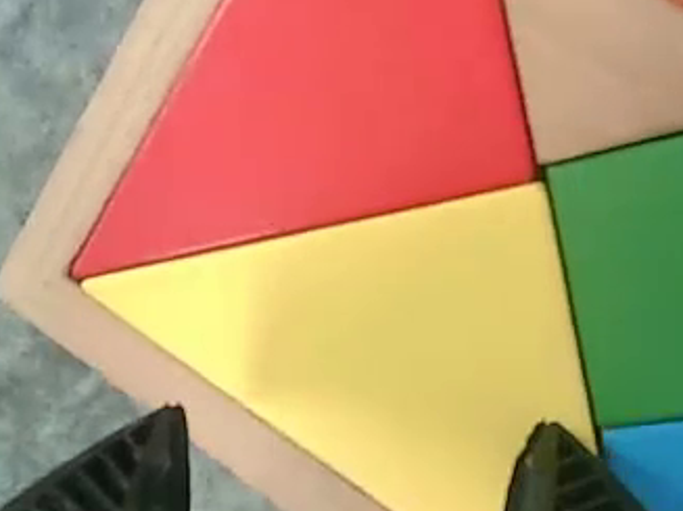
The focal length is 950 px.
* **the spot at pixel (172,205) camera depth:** 147 millimetres
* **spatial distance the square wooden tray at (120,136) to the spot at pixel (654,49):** 78 millimetres
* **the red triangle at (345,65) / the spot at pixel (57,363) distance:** 74 millimetres
